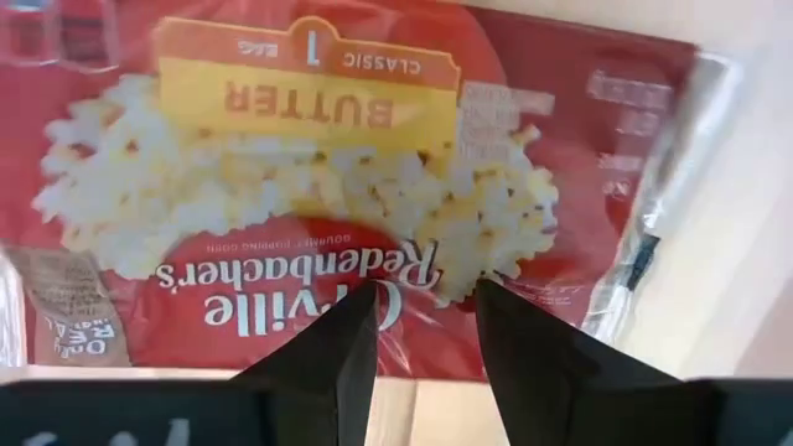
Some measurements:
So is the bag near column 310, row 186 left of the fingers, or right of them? left
